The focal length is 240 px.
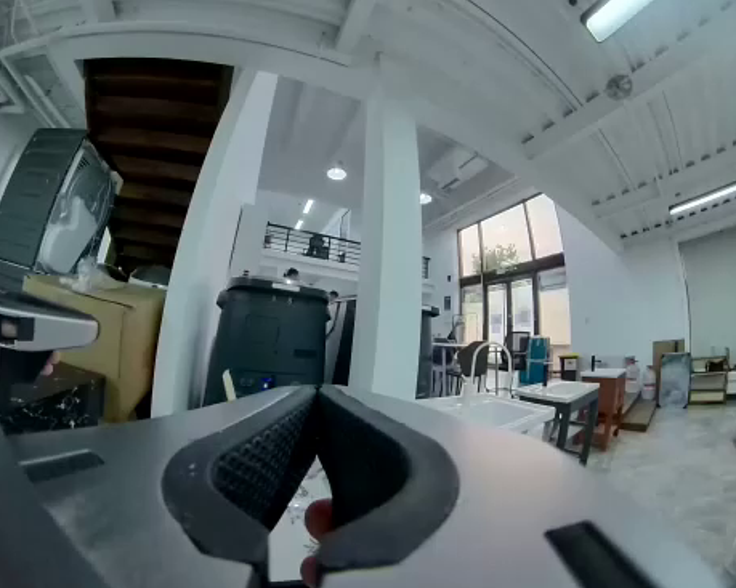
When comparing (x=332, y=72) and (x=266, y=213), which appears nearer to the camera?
(x=332, y=72)

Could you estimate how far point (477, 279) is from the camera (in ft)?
22.51

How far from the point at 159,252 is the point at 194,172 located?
127.2cm

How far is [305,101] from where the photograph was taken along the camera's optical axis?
11.608 feet

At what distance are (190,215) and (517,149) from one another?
260.9 centimetres

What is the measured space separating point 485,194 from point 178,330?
723.8cm

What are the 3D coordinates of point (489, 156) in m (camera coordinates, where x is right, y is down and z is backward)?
(1.112, -1.161, -1.882)

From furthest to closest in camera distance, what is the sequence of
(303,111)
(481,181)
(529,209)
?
(481,181) → (529,209) → (303,111)

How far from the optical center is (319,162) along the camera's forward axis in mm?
5209

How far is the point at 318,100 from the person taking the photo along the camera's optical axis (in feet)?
11.39

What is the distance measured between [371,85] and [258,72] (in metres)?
0.76

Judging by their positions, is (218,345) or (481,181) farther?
(481,181)

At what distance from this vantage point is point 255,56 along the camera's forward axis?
0.97m

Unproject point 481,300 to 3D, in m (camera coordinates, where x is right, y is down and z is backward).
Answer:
(3.132, 0.207, -6.604)

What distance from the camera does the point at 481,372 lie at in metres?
2.77

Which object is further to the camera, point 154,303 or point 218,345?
point 218,345

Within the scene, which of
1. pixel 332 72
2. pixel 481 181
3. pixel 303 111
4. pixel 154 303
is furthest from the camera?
pixel 481 181

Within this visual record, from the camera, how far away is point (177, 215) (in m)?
2.09

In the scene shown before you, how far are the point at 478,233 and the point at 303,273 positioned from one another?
17.322 feet

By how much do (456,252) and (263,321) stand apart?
7.53m

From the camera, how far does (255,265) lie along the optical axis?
204.5 centimetres

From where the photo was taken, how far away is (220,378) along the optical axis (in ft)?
3.12

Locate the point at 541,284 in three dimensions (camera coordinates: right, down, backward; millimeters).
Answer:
(4013, -148, -5228)
